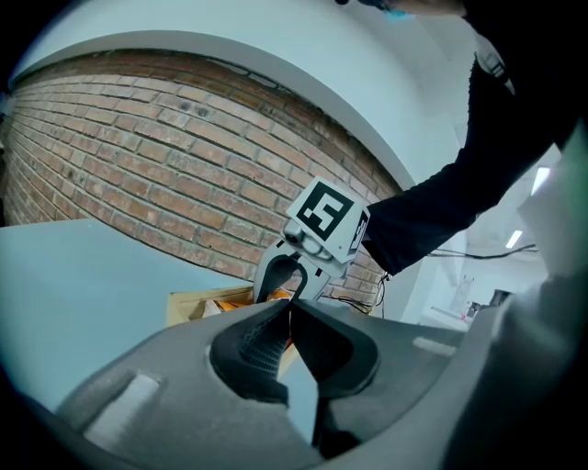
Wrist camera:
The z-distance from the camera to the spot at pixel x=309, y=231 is 154 mm.
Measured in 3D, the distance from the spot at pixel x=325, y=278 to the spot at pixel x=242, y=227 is 317 mm.
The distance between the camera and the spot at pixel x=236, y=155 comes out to 370 mm.
